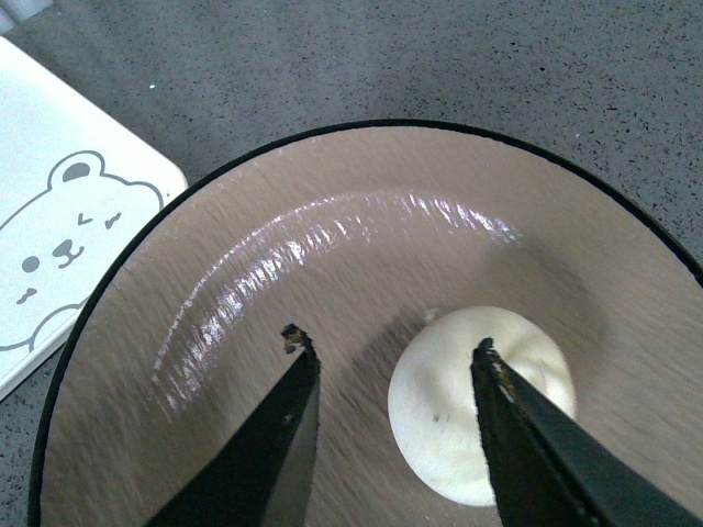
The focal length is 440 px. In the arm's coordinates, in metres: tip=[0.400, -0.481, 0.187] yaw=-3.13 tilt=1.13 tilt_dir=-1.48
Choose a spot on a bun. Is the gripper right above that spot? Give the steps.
Bun: at (441, 422)
Spot straight below the gripper: (399, 414)
Error right in the image ≈ 0.012 m
Error up in the image ≈ -0.004 m
Image right, in the arm's axes = (cos(yaw), sin(yaw)) = (cos(-3.13), sin(-3.13)) = (-1.000, -0.012)
Image up, in the arm's axes = (-sin(yaw), cos(yaw)) = (0.012, -1.000)
Move = error right · image right + error up · image up = 0.012 · (-1.000, -0.012) + (-0.004) · (0.012, -1.000) = (-0.012, 0.004) m
New position = tip + move = (0.400, -0.481) + (-0.012, 0.004) = (0.388, -0.477) m
Distance to move = √((-0.012)² + 0.004²) = 0.013 m
Lined up (within 0.02 m)? 0.013 < 0.02, so yes
